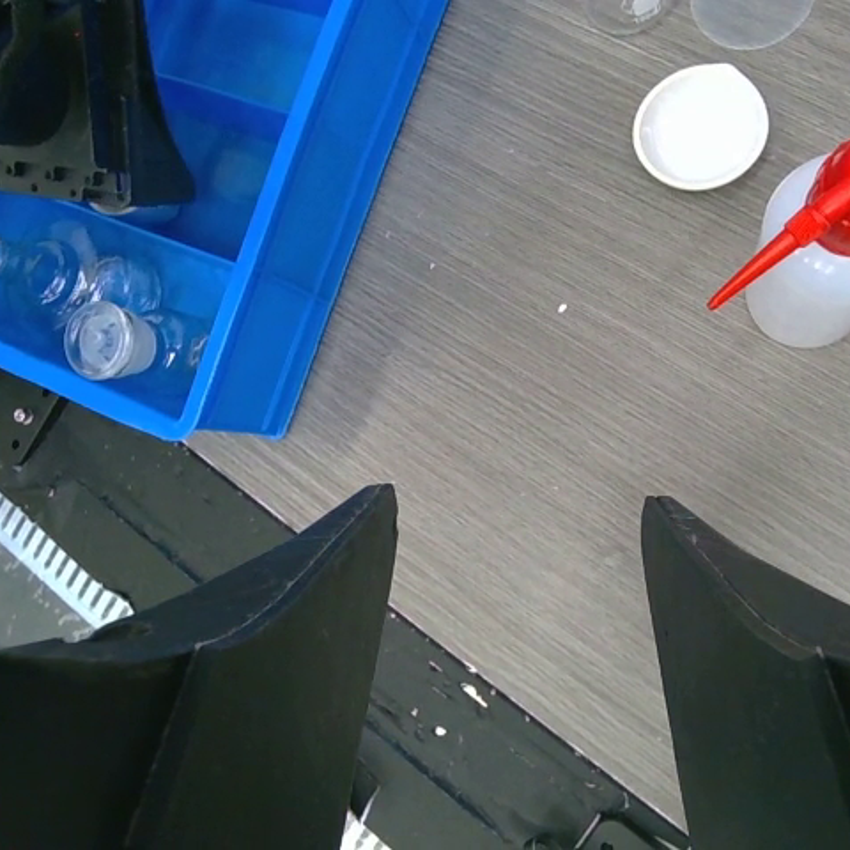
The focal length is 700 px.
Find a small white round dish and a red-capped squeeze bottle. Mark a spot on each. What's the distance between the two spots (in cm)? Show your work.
Small white round dish: pixel (700, 128), depth ≈ 35.2 cm
Red-capped squeeze bottle: pixel (847, 222), depth ≈ 21.6 cm
Offset across the image ≈ 8.8 cm
Depth offset = 35.2 − 21.6 = 13.6 cm
Distance = √(offset across the image² + depth offset²) = √(8.8² + 13.6²) = 16.2 cm
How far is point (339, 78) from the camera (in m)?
0.335
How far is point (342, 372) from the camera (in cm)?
40.4
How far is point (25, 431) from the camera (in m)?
0.444
